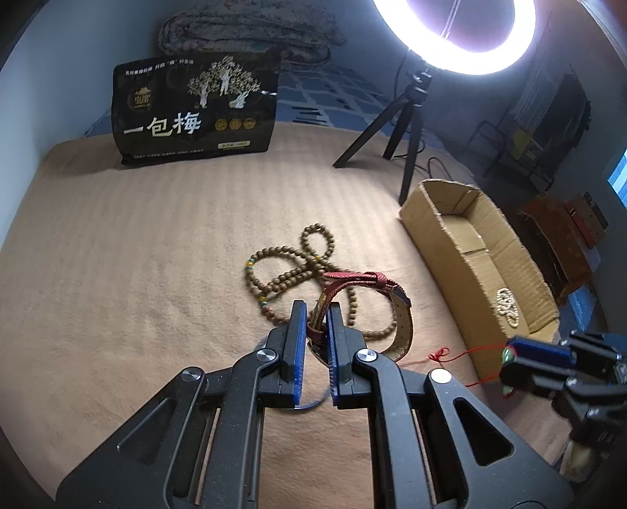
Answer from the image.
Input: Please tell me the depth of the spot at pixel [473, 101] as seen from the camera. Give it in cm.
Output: 139.2 cm
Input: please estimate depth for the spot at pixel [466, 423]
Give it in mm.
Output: 46 mm
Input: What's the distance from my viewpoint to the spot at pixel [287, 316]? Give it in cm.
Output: 19.8 cm
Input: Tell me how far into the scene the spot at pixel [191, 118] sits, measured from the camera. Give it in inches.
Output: 10.1 in
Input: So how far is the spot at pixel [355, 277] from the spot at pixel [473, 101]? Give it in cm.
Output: 219.0 cm
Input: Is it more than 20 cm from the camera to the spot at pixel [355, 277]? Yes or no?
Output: no
